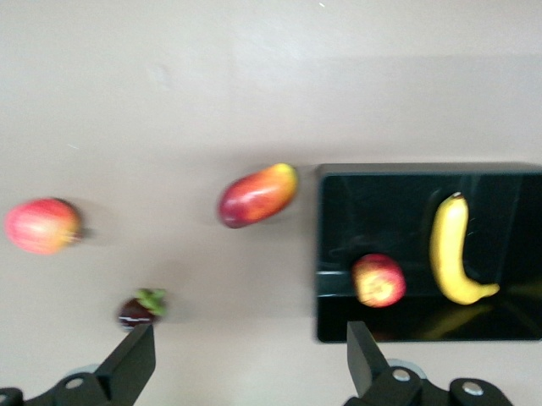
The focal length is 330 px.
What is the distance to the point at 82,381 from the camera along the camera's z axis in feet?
0.34

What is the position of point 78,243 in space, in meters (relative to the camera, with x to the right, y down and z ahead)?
(-0.306, 0.057, 0.511)

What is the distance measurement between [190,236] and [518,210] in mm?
492

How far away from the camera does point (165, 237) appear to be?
0.51 meters

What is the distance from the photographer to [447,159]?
46.7 cm

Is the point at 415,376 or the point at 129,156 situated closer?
the point at 415,376

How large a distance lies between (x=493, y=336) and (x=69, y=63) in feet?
2.21

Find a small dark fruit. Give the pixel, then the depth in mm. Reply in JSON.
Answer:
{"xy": [139, 307], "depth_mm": 496}

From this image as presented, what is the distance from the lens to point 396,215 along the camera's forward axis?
0.49 metres

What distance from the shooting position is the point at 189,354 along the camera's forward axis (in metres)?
0.58

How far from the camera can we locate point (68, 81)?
0.43 m

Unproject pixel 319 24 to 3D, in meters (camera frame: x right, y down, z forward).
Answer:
(0.058, -0.231, 0.411)

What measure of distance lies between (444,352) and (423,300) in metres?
0.14

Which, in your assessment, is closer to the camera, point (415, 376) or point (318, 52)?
point (415, 376)

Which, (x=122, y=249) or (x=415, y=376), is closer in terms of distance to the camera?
(x=415, y=376)

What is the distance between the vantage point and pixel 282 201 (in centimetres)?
43.6

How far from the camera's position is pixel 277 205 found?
0.44 meters

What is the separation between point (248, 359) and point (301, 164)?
36.1 centimetres
